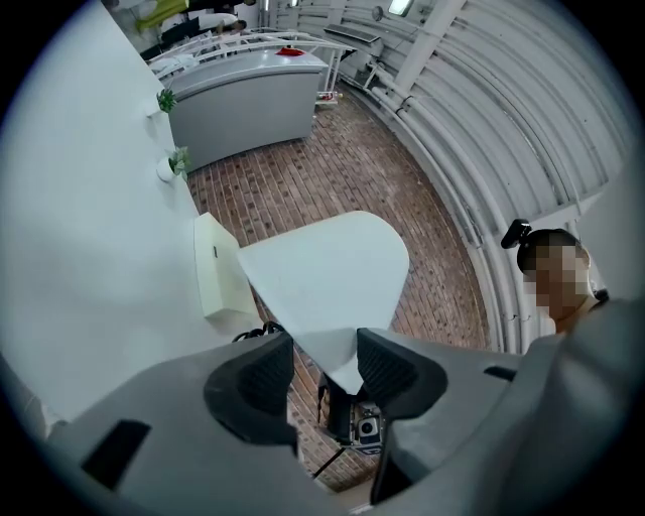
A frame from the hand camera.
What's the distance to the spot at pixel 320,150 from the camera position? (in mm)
approx. 1105 mm
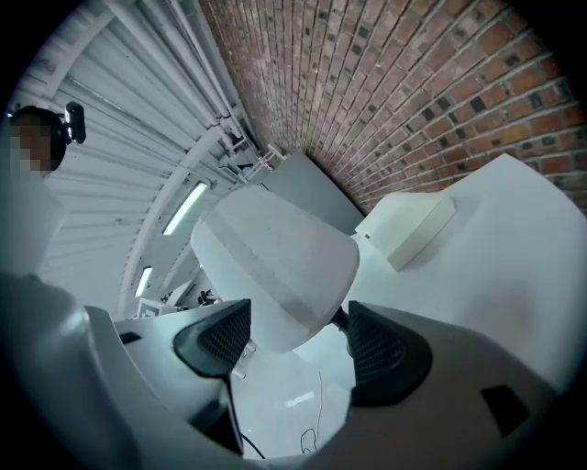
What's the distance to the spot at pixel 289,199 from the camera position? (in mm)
approx. 1272 mm
